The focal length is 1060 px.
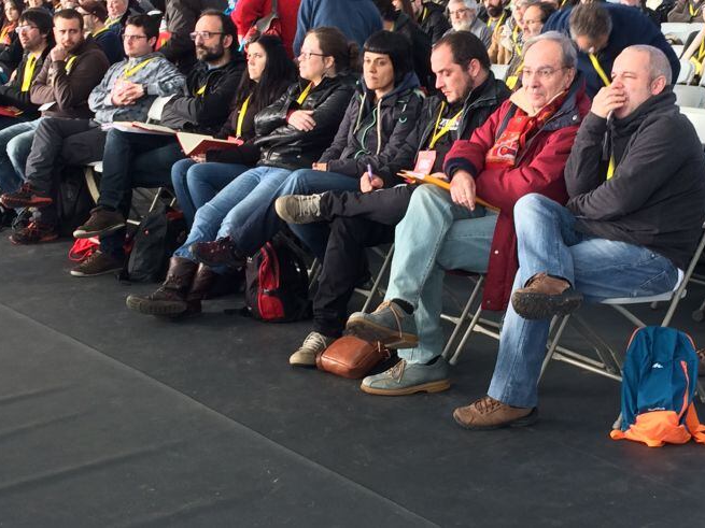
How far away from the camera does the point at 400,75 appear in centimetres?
452

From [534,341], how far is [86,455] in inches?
55.2

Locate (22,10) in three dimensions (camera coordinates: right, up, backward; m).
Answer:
(-2.62, 2.02, -8.48)

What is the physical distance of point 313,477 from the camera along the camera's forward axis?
297cm

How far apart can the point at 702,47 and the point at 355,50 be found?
3.56 m

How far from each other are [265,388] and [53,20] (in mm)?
3865

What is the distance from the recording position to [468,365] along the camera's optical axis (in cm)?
400

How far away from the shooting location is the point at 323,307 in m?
4.09

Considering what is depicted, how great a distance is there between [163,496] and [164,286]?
1808mm

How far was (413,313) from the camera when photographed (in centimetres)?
374

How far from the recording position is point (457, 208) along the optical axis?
148 inches

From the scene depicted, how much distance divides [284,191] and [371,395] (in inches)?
42.6

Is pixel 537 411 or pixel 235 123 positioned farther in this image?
pixel 235 123

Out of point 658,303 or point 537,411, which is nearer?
point 537,411

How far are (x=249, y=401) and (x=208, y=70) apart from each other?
2.56 m

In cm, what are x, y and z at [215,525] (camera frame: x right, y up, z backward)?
(-35, -66, -269)

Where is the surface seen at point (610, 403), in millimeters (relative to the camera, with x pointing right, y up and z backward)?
(870, -471, -3552)

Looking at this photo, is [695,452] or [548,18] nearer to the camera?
[695,452]

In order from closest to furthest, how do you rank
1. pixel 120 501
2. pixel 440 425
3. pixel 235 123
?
1. pixel 120 501
2. pixel 440 425
3. pixel 235 123

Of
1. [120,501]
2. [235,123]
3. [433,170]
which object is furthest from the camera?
[235,123]

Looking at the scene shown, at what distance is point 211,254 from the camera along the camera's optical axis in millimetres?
4411

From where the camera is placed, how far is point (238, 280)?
16.5 feet

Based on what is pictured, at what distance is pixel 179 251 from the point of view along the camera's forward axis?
467cm
